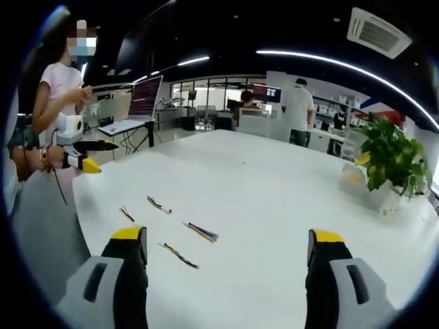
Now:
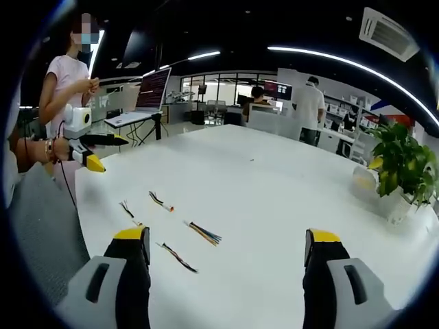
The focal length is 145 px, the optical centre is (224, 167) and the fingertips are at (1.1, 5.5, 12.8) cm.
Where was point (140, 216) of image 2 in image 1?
[139, 220]
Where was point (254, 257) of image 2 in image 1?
[250, 252]
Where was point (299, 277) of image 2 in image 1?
[301, 276]
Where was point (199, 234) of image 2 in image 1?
[197, 233]
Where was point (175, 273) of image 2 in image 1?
[176, 270]
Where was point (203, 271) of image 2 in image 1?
[202, 267]
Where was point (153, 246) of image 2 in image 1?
[151, 245]
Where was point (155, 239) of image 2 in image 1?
[156, 240]
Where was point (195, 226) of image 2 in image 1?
[194, 226]
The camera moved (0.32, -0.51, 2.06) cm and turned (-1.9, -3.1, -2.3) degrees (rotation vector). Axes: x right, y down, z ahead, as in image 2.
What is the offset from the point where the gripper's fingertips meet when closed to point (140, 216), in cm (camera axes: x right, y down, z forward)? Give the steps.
Match in image 1: (139, 220)
Lens distortion: too large to triangulate
Depth by eye ≈ 25.5 cm
Right of the camera ≈ -17.8 cm
Down from the camera ≈ 10.5 cm
Offset = (right, down, depth) - fingertips = (-17.8, 10.5, 25.5) - (1.1, 5.5, 12.8) = (-18.9, 5.0, 12.7) cm
Between the fingers? no
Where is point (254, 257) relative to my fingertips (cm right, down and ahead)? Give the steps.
Match in image 1: (250, 252)
Lens distortion: too large to triangulate
Depth by eye ≈ 20.5 cm
Right of the camera ≈ 4.9 cm
Down from the camera ≈ 15.1 cm
Offset = (right, down, depth) - fingertips = (4.9, 15.1, 20.5) - (1.1, 5.5, 12.8) = (3.8, 9.6, 7.7) cm
Between the fingers? no
